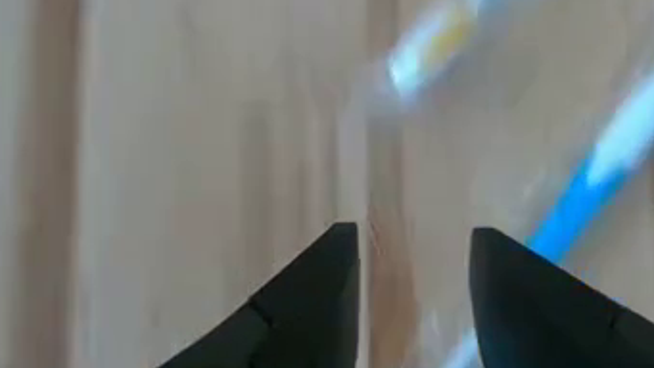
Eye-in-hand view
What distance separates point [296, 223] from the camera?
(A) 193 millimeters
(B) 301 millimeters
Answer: (A)
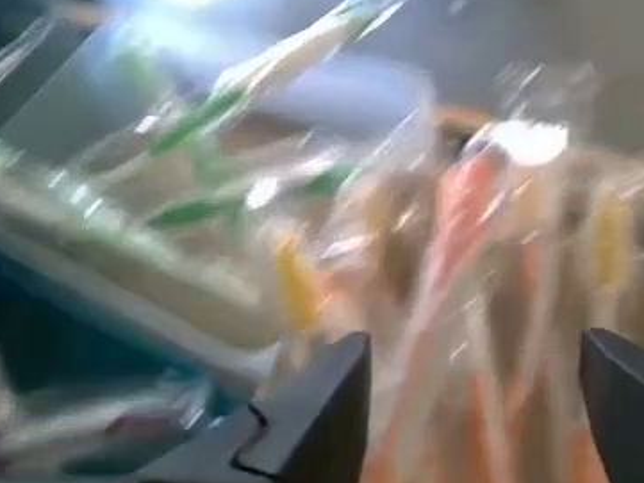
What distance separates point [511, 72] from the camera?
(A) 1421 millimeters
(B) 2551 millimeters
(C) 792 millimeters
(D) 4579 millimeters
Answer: (A)
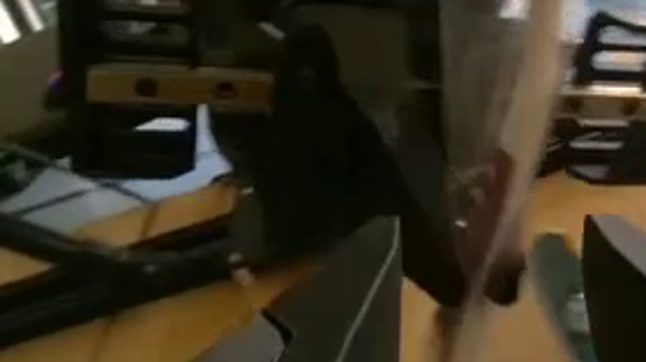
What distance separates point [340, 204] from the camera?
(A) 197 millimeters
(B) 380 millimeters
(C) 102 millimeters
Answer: (A)
